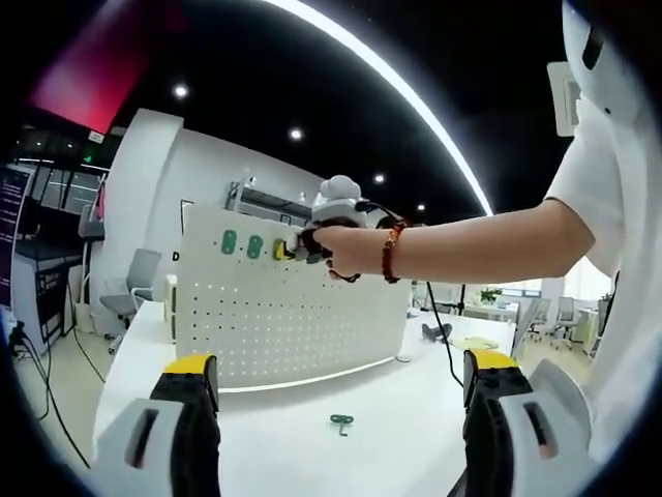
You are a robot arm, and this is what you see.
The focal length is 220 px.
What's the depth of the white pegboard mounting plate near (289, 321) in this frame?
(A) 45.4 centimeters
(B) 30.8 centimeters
A
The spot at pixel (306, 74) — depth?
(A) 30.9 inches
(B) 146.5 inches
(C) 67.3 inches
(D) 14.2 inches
C
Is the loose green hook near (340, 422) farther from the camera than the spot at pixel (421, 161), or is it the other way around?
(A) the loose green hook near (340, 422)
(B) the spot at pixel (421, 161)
B
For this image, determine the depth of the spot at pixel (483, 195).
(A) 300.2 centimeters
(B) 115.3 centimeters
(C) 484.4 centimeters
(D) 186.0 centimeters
A
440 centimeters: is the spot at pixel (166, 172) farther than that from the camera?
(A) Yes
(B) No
B
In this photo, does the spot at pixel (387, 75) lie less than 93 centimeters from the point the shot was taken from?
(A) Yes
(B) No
B
